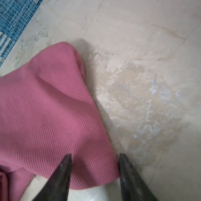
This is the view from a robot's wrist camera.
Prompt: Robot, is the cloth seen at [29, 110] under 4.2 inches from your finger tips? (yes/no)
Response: Yes

